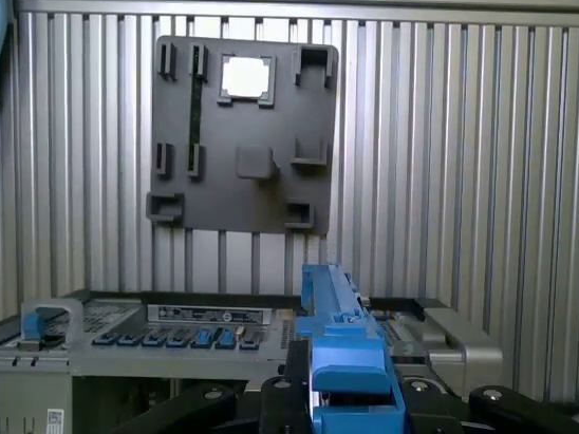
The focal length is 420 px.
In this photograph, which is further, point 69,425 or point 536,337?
point 536,337

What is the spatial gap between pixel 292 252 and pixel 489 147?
0.262 metres

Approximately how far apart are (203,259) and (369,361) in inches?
15.47

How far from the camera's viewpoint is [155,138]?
0.477 m

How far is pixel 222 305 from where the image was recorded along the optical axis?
0.468 metres

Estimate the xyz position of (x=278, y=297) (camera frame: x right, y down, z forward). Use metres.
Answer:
(-0.012, 0.090, 0.468)

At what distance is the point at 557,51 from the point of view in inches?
19.10

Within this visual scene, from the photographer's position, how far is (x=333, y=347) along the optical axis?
11.4 centimetres

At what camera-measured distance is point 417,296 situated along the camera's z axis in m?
0.485

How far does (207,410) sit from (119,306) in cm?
40.1

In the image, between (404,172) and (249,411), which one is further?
(404,172)

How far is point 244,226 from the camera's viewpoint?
48.0cm

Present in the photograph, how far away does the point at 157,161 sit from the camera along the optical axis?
1.501ft

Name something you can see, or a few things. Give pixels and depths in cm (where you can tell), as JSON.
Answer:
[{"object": "disk", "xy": [335, 319]}, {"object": "fixture plate", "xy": [243, 169], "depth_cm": 34.4}]

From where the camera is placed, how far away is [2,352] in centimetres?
32.2

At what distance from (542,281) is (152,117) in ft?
1.620

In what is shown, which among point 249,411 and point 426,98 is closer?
point 249,411

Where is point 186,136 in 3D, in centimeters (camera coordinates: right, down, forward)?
(-11.5, -9.0, 47.5)
